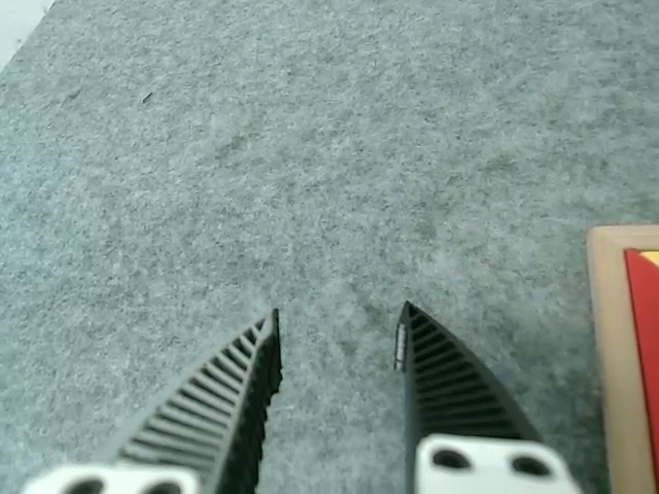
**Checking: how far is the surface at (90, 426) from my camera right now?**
roughly 18.8 cm

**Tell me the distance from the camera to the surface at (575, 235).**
roughly 16.6 cm

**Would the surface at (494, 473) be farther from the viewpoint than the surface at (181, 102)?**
no

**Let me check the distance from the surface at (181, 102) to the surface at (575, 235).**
roughly 21.8 cm

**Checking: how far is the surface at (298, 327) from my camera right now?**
roughly 18.4 cm

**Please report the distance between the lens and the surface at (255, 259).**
roughly 20.4 cm

